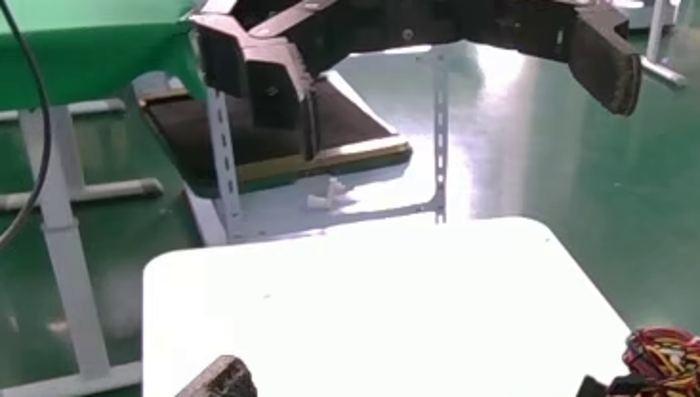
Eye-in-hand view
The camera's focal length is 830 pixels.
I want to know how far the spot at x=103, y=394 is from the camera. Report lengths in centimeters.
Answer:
186.2 cm
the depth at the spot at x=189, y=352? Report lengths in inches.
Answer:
39.2 in
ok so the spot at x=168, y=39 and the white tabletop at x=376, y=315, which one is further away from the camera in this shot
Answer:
The spot at x=168, y=39
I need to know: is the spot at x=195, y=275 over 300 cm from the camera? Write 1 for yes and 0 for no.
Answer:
0
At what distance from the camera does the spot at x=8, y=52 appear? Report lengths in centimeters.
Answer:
145.8 cm
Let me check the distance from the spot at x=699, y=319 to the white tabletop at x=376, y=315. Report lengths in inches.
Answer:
57.3 in
